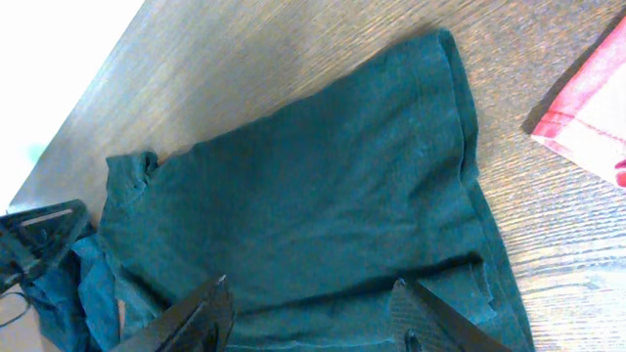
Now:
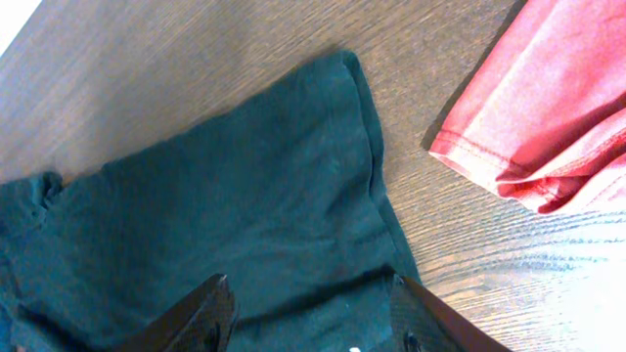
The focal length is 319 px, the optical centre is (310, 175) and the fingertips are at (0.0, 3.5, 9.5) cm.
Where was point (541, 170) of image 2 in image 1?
out of view
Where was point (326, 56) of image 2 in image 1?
[418, 35]
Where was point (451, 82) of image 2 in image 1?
[564, 59]
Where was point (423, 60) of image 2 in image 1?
[530, 35]
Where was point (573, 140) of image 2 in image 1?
out of view
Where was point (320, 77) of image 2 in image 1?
[411, 57]
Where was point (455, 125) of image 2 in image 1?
[566, 106]
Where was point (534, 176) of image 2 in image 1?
out of view
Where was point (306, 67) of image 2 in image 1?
[396, 48]
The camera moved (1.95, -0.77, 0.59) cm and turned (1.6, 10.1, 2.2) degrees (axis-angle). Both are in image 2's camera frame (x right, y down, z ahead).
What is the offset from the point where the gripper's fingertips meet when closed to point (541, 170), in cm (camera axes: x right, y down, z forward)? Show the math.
Match in image 1: out of view, so can't triangulate
Depth ~ 16.9 cm
Right of the camera ~ 12.4 cm
Down from the camera ~ -0.2 cm
From the fingertips = (right, down, depth) - fingertips = (12.4, -0.2, 16.9) - (0.0, 3.5, 9.5) = (12.4, -3.7, 7.4) cm
Between the fingers? no
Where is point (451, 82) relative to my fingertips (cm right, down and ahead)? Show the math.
Match in image 1: (564, 59)
Lens distortion: small, but there's too little parallax to triangulate reliably
Depth ~ 19.3 cm
Right of the camera = (x - centre x) * depth / focal length = (451 - 310) * 19.3 / 319 = 8.5 cm
Down from the camera = (y - centre y) * depth / focal length = (82 - 175) * 19.3 / 319 = -5.6 cm
From the fingertips = (right, down, depth) - fingertips = (8.5, -5.6, 19.3) - (0.0, 3.5, 9.5) = (8.5, -9.1, 9.8) cm
Between the fingers? no
